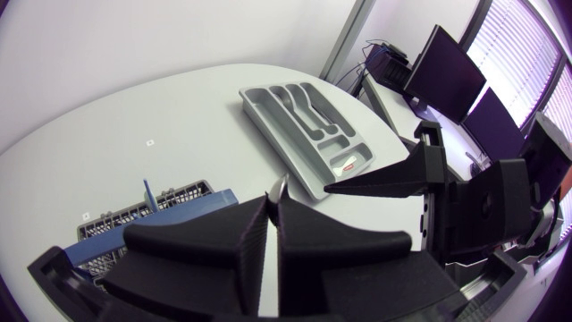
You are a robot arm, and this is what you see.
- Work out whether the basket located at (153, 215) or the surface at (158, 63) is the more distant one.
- the surface at (158, 63)
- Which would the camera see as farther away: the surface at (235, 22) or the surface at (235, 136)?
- the surface at (235, 22)
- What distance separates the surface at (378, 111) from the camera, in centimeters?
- 102.4 cm
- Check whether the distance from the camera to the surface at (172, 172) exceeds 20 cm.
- yep
